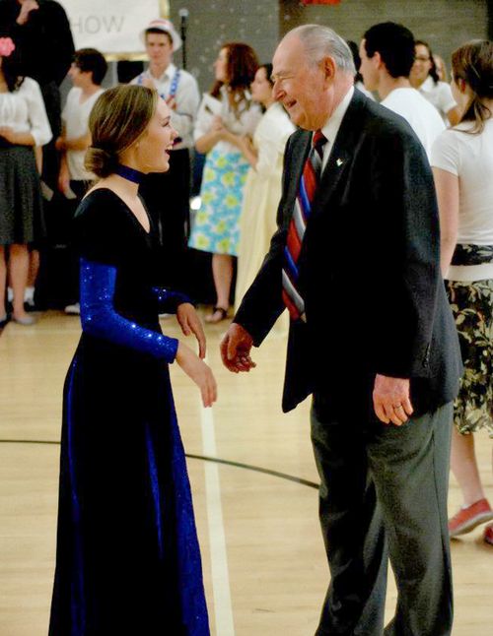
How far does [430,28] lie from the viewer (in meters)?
10.5

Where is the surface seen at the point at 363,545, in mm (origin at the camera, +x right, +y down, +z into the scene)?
(298, 583, 2740)

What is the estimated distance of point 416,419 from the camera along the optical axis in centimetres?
248

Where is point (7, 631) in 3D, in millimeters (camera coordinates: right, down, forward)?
(-690, 907, 3100)

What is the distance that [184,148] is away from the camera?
7.41 meters

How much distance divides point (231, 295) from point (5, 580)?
484cm

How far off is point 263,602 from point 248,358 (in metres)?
0.86

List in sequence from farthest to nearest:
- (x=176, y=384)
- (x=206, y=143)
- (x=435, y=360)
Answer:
1. (x=206, y=143)
2. (x=176, y=384)
3. (x=435, y=360)

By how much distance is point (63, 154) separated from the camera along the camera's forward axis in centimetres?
763

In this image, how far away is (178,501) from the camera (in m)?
2.69

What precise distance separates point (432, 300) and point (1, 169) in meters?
5.19

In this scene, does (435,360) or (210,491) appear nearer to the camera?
(435,360)

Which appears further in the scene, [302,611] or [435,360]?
[302,611]

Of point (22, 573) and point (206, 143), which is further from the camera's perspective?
point (206, 143)

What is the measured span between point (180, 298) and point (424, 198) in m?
0.77

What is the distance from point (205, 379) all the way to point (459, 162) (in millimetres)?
1344

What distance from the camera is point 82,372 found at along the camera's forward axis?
2609mm

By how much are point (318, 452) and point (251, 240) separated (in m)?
4.40

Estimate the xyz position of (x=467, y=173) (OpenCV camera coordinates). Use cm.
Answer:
(69, -45, 337)

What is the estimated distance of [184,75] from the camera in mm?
7445

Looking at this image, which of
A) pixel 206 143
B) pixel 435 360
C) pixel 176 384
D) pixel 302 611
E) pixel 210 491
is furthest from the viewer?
pixel 206 143

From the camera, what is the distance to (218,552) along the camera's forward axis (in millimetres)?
3625

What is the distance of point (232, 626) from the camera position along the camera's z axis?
122 inches
